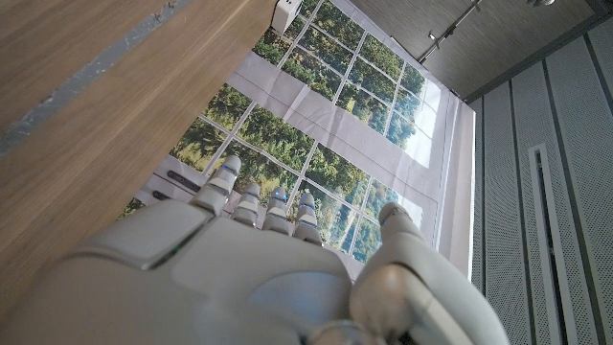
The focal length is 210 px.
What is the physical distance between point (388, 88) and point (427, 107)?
0.188 m

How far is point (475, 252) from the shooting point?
4.319 ft

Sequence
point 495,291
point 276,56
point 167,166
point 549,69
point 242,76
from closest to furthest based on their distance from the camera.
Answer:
point 167,166, point 242,76, point 276,56, point 495,291, point 549,69

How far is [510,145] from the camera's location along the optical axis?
1447 mm

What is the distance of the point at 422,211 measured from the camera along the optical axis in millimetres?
679

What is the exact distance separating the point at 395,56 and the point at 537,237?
111.9 cm

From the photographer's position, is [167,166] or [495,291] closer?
[167,166]

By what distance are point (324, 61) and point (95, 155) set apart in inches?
25.78

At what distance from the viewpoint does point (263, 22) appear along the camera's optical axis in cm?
61.2

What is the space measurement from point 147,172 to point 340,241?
1.465 feet

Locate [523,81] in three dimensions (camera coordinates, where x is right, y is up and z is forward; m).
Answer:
(1.601, 0.683, 1.604)

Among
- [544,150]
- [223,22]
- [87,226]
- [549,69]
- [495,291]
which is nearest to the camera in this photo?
[87,226]

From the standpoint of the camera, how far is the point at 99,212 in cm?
33.4

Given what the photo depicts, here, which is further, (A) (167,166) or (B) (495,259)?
(B) (495,259)

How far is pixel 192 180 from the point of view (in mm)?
462

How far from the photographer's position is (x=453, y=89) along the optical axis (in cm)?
195.4

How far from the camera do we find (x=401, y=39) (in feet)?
5.827

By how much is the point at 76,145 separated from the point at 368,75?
0.786 metres

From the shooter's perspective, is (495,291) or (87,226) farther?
(495,291)

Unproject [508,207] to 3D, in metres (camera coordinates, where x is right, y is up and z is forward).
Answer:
(1.181, -0.151, 1.275)

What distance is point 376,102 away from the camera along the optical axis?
75.3cm

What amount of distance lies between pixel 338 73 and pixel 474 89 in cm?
183.3

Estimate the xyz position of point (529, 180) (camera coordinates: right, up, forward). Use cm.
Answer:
(127.7, -0.2, 124.5)
